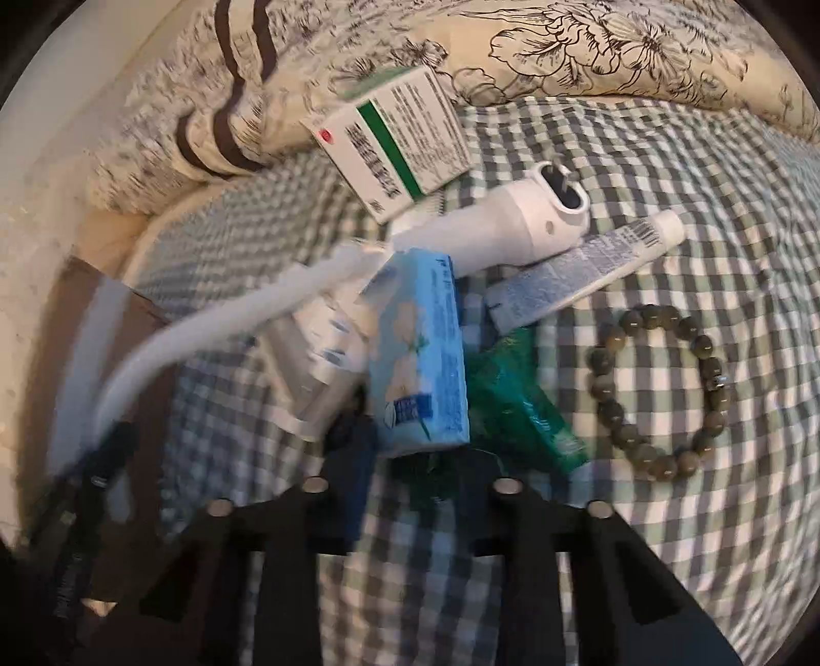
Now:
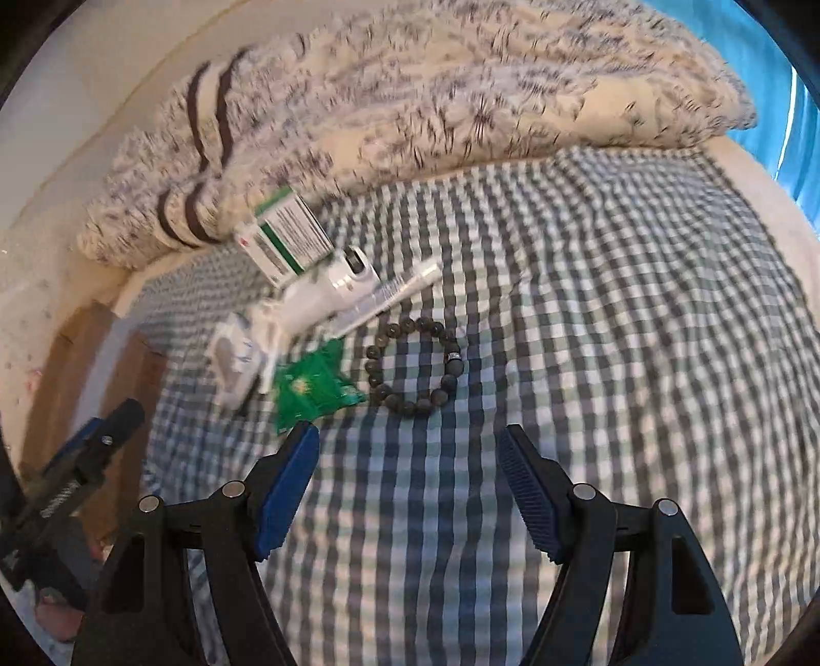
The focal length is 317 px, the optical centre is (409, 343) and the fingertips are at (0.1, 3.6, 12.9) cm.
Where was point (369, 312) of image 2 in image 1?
[586, 283]
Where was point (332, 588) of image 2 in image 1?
out of view
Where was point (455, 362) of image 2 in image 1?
[724, 391]
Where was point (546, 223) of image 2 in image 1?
[763, 199]
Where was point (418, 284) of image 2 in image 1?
[657, 246]
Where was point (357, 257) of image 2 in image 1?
[562, 178]
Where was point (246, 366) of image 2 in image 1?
[340, 371]
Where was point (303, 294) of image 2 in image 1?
[440, 228]
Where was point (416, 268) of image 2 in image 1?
[650, 217]
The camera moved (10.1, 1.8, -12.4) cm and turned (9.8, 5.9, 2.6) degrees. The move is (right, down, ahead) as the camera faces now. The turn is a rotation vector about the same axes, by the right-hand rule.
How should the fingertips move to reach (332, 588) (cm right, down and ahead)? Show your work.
Match in image 1: out of view, so can't triangulate
Depth by eye: about 16.1 cm
Right of the camera: about -5.2 cm
Down from the camera: about 16.4 cm
Offset = (right, down, depth) - fingertips = (-5.2, 16.4, 16.1) - (0.1, 3.6, 12.9) = (-5.3, 12.8, 3.2) cm
Is that point where the fingertips would close? no
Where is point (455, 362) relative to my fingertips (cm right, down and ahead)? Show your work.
Match in image 1: (724, 391)
Lens distortion: too large to triangulate
Depth by eye: about 22.6 cm
Right of the camera = (x - centre x) * depth / focal length = (455 - 409) * 22.6 / 317 = 3.3 cm
Down from the camera = (y - centre y) * depth / focal length = (362 - 343) * 22.6 / 317 = 1.4 cm
Offset = (right, down, depth) - fingertips = (3.3, 1.4, 22.6) - (0.1, 3.6, 12.9) = (3.2, -2.2, 9.7) cm
Is that point where the fingertips would close? no
